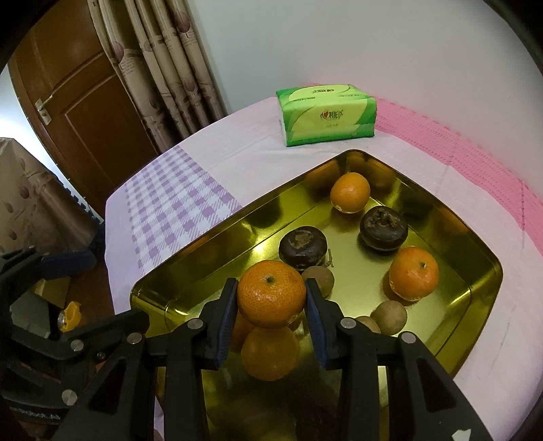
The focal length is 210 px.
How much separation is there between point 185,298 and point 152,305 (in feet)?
0.107

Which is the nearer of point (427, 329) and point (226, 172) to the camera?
point (427, 329)

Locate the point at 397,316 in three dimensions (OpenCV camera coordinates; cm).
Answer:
(8.3, 5.6, 11.0)

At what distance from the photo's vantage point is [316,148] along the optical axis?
0.863ft

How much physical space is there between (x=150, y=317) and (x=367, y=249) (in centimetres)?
19.0

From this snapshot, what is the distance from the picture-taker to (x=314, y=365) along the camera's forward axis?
4.84 inches

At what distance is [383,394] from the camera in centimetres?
9.7

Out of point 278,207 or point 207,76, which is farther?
point 207,76

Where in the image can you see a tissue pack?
(326,114)

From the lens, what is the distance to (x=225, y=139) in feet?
1.096

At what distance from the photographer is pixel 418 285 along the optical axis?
0.365ft

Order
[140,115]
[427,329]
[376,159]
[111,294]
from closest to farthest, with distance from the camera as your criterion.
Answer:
[427,329] → [376,159] → [111,294] → [140,115]

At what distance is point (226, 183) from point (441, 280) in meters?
0.257

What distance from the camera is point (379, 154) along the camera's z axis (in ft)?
0.774

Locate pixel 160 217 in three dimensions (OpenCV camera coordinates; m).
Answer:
(-0.144, -0.017, 0.248)

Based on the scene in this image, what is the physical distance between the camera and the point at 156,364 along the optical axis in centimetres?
6.2

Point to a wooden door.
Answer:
(85, 112)

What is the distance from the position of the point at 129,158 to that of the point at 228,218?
1162mm

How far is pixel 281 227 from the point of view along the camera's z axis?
0.636 ft
